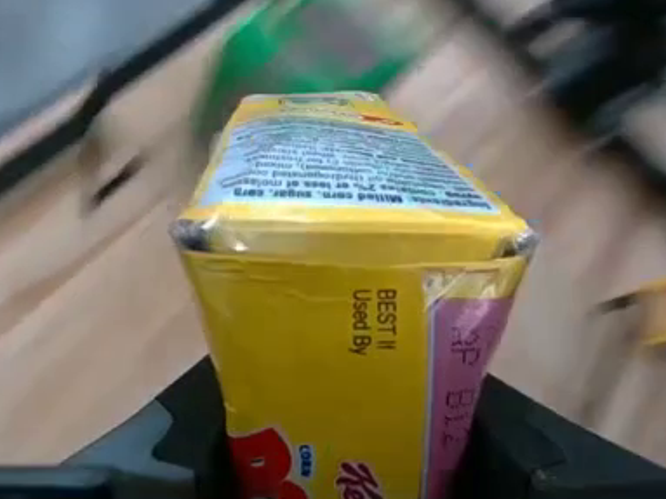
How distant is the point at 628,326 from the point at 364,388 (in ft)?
2.410

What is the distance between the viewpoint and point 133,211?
20.08 inches

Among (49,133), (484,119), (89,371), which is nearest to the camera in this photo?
(89,371)

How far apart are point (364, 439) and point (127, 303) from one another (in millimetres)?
454

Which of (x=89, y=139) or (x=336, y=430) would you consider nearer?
(x=336, y=430)

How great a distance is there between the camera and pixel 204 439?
0.204 feet

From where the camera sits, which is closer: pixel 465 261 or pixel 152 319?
pixel 465 261

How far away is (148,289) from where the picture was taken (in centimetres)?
49.1

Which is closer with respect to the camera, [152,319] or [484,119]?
[152,319]

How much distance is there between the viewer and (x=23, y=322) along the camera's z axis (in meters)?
0.441

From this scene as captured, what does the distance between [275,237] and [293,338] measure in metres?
0.011

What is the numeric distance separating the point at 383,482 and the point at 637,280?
2.514 feet

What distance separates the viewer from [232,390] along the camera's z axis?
0.063 meters

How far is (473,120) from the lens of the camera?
72.1 cm

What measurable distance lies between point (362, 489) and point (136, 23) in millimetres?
1679

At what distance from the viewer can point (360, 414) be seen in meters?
0.064

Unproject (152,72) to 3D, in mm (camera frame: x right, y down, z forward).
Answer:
(-185, -182, 564)

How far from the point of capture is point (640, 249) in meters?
0.759

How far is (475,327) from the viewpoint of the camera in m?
0.062

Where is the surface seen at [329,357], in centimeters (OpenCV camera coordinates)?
(0.0, 1.2, 6.1)

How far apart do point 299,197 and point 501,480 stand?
0.131ft

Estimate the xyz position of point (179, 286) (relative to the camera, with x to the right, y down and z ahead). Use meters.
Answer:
(-0.140, 0.033, 0.503)

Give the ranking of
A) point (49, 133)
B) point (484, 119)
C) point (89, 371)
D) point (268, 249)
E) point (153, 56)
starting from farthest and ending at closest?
point (484, 119) > point (153, 56) > point (49, 133) > point (89, 371) > point (268, 249)
